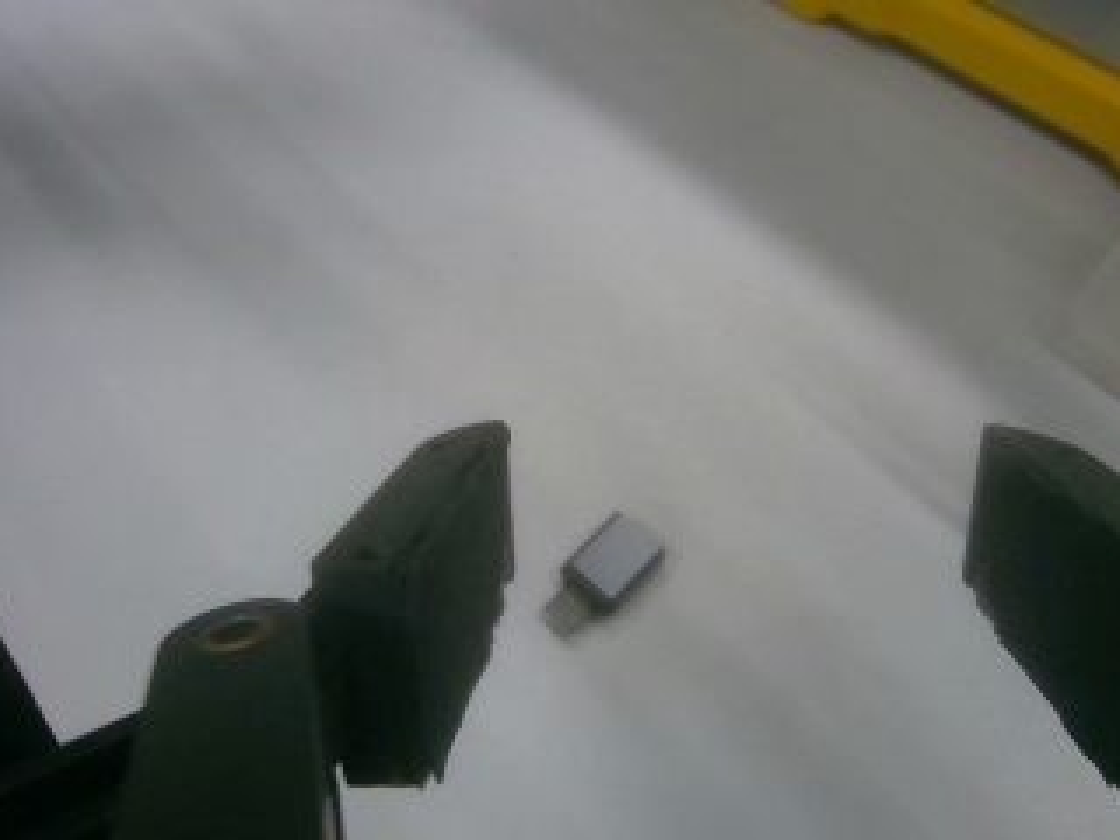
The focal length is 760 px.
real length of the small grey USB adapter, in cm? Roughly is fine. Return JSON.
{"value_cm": 3}
